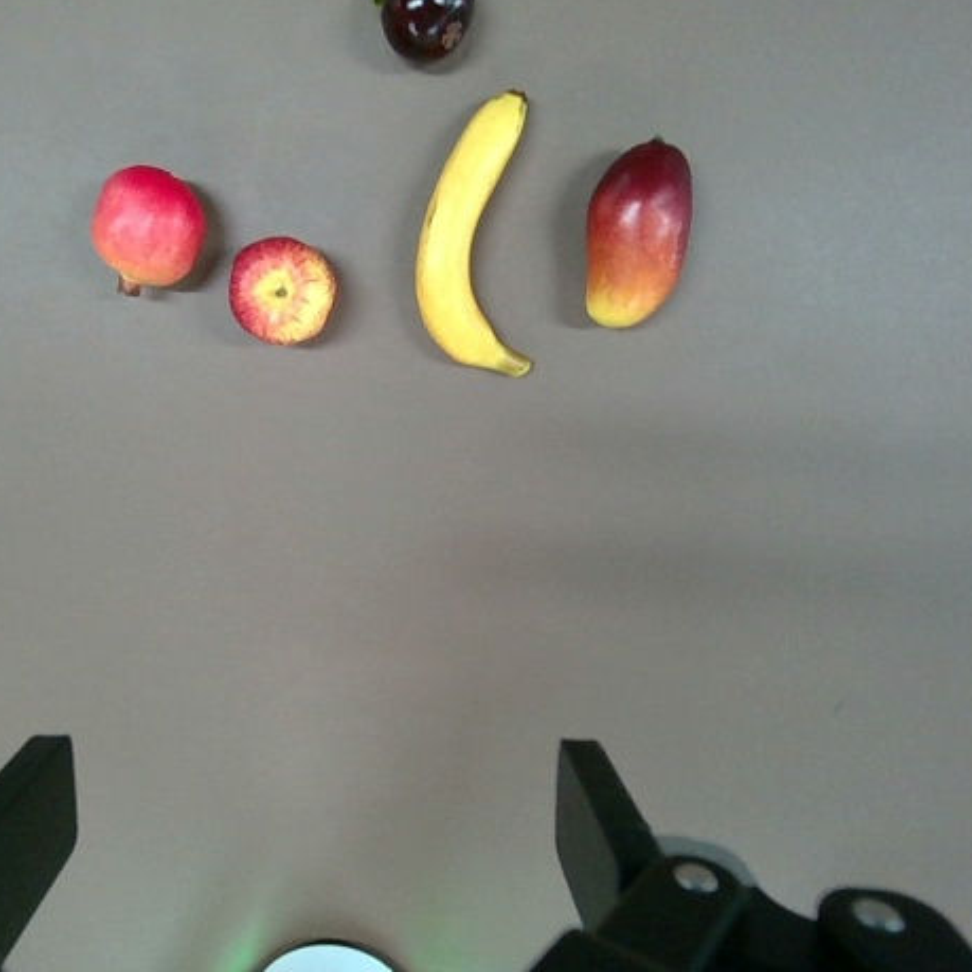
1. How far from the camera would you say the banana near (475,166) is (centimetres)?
55.2
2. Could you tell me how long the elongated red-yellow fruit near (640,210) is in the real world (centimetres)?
11.5
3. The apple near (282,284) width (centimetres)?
7.1
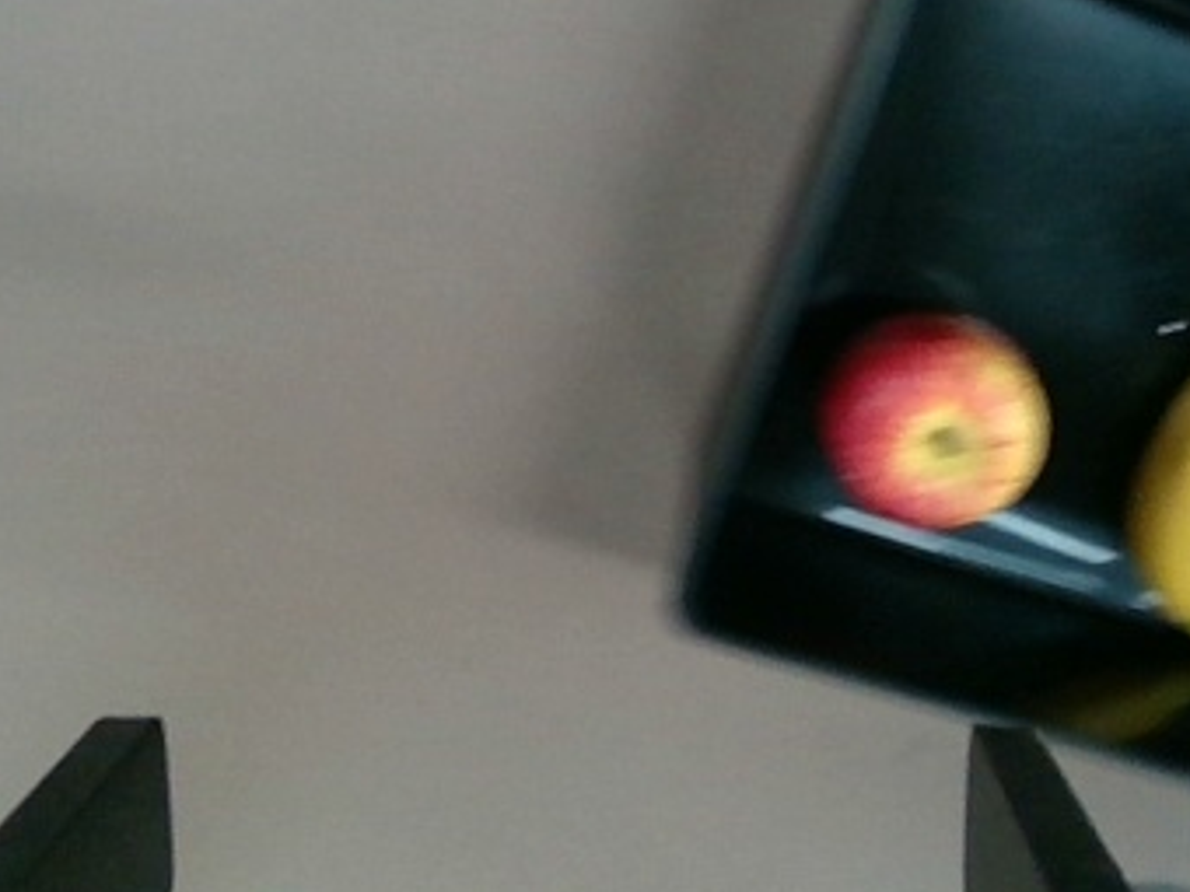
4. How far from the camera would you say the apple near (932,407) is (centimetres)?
43.8
